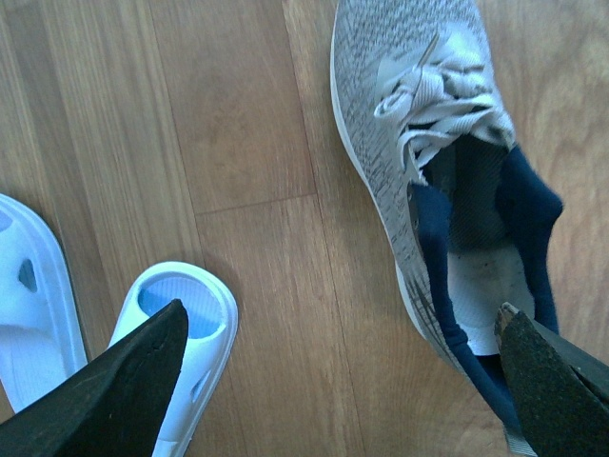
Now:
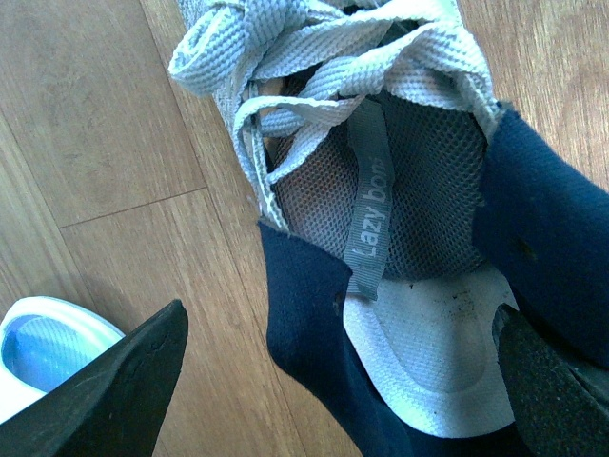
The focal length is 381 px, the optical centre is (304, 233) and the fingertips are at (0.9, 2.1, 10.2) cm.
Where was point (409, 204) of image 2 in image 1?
[464, 202]
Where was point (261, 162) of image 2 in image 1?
[413, 158]
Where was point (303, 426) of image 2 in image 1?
[358, 383]
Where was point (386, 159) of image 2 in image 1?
[452, 176]
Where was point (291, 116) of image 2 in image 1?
[424, 141]
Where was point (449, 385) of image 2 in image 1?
[480, 322]
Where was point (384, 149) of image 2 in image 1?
[452, 170]
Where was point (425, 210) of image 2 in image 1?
[473, 206]
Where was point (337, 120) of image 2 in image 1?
[445, 144]
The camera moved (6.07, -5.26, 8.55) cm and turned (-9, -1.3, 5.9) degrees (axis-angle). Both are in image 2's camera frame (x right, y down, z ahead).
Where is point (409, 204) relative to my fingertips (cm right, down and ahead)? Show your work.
Match in image 1: (464, 202)
Lens distortion: small
With the camera's turn undone = (464, 202) rotated by (9, 1.3, -5.9) degrees = (472, 122)
Shift in y = 122 - 204 = -82 px
Pixels from centre = 122 - 233 = -111 px
Depth = (focal length · move down - pixels from centre · move ahead) / shift = (381 · (-5.26) - (-111) · 8.55) / (-82) = (-2004.06 - (-949.05)) / (-82) = -1055.01 / (-82) = 12.9 cm
Right of the camera = (x - centre x) · depth / focal length = (409 - 304) · 12.9 / 381 = 3.6 cm
Down from the camera = (y - centre y) · depth / focal length = (204 - 233) · 12.9 / 381 = -1.0 cm
Offset = (right, down, depth) - fingertips = (3.6, -1.0, 12.9) - (0.9, 2.1, 10.2) = (2.7, -3.1, 2.7) cm
Would closing now pinch that exact spot? no
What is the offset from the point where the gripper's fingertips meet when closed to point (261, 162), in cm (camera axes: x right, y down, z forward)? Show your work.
Match in image 1: (413, 158)
Lens distortion: small
With the camera's turn undone = (413, 158) rotated by (9, 1.3, -5.9) degrees = (416, 81)
Shift in x = 416 - 261 = 155 px
Pixels from centre = 416 - 304 = 112 px
Depth = (focal length · move right - pixels from centre · move ahead) / shift = (381 · 6.07 - 112 · 8.55) / 155 = (2312.67 - 957.6) / 155 = 1355.07 / 155 = 8.7 cm
Right of the camera = (x - centre x) · depth / focal length = (261 - 304) · 8.7 / 381 = -1.0 cm
Down from the camera = (y - centre y) · depth / focal length = (162 - 233) · 8.7 / 381 = -1.6 cm
Offset = (right, down, depth) - fingertips = (-1.0, -1.6, 8.7) - (0.9, 2.1, 10.2) = (-1.9, -3.7, -1.5) cm
Would closing now pinch that exact spot? no
